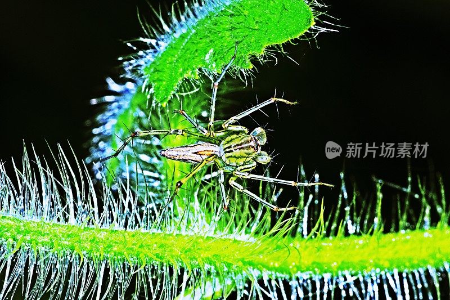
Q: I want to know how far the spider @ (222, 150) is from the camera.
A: It's 6.9cm away.
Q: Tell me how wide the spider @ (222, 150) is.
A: Roughly 1.4cm.
